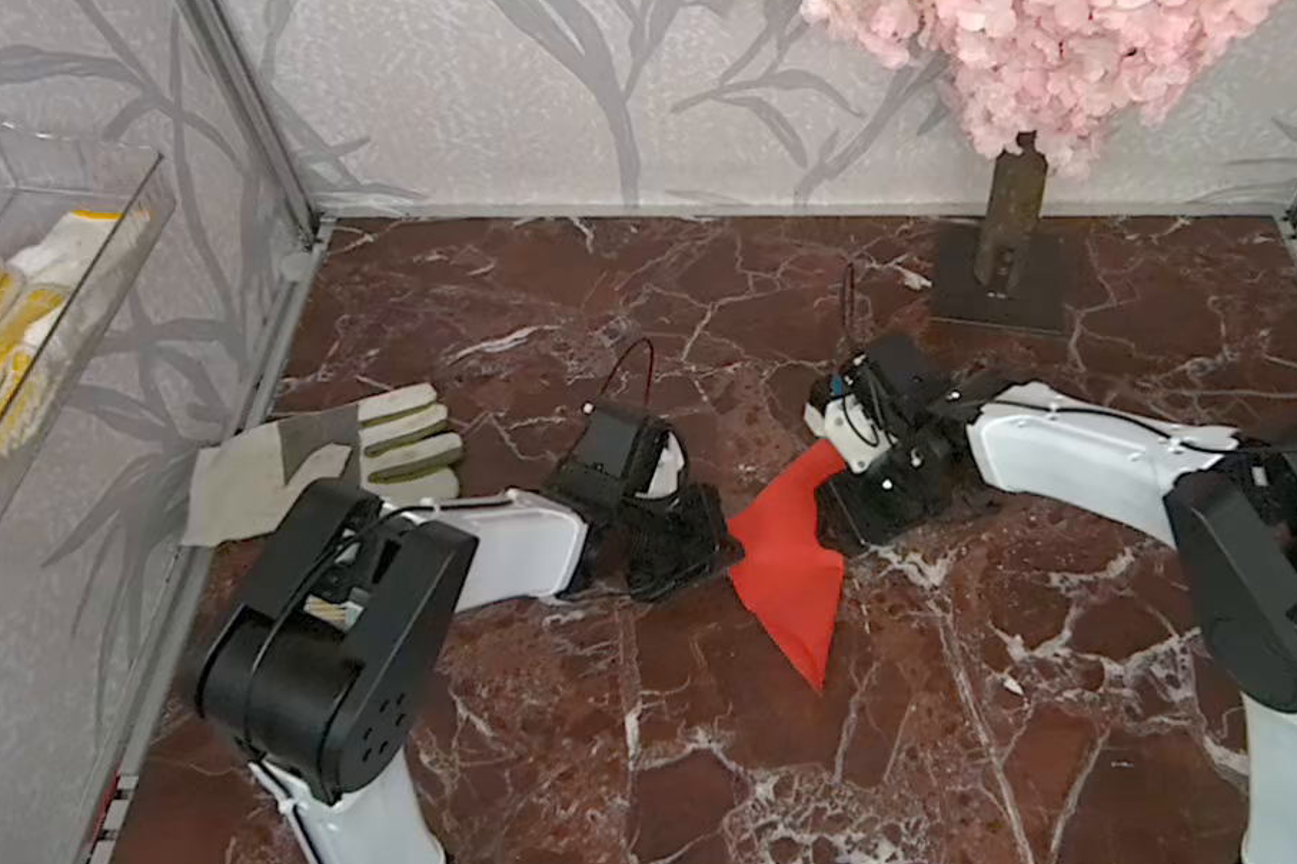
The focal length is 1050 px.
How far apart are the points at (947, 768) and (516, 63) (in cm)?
79.7
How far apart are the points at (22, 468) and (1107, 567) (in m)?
0.83
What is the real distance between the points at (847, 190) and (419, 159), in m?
0.50
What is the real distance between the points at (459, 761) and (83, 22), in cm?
69.1
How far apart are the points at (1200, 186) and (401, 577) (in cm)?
107.2
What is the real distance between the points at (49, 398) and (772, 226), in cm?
74.2
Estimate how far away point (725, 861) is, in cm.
80.0
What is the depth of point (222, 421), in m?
1.11
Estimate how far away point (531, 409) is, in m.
1.06
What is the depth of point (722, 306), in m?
1.15
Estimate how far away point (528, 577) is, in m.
0.65
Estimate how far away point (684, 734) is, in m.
0.86
